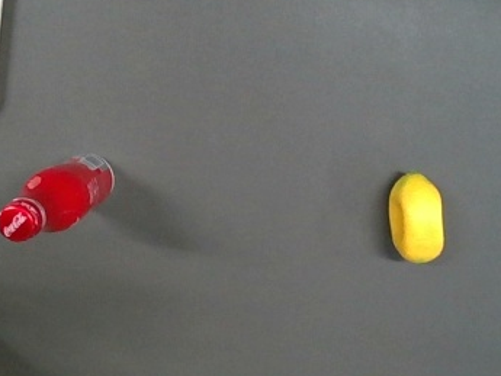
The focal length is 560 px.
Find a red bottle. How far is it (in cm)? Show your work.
Pixel: (66, 189)
Edge pixels: (41, 171), (69, 227)
Size in pixels = sqrt((69 - 41)**2 + (227 - 171)**2) = 63 px
Real size ~ 5.0 cm
Depth = focal length * real size / size in pixels = 560 * 5.0 / 63 = 44.4 cm
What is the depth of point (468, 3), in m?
0.50
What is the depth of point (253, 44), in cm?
51.8
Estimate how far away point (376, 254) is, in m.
0.56
